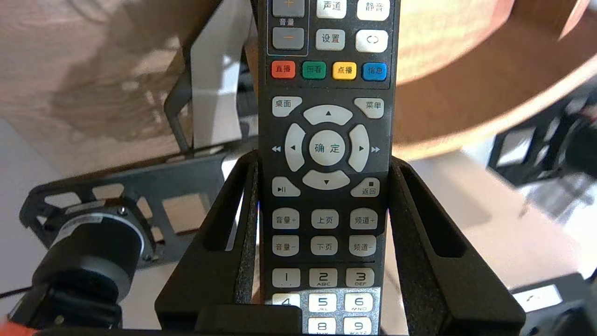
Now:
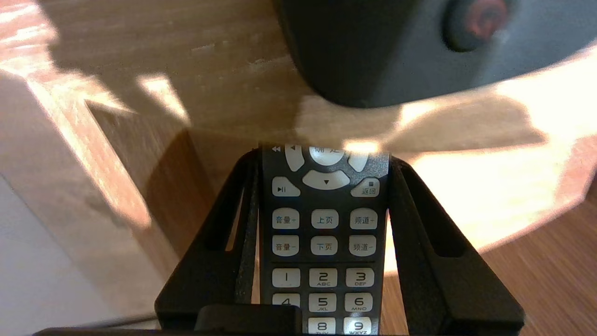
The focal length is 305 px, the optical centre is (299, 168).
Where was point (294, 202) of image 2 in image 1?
moved
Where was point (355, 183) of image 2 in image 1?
moved
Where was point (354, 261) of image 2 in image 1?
moved
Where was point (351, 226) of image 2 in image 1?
moved
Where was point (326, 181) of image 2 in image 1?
moved
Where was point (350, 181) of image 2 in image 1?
moved
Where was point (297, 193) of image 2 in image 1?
moved
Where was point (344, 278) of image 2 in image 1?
moved
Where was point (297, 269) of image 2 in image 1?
moved
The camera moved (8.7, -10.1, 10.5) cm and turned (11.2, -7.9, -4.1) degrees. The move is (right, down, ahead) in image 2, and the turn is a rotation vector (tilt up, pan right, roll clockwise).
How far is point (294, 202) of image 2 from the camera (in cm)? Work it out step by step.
Match in image 1: it moved, so can't triangulate
Estimated depth ≈ 9.2 cm
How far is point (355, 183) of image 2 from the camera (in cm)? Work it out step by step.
Match in image 1: it moved, so can't triangulate
Estimated depth ≈ 9.2 cm
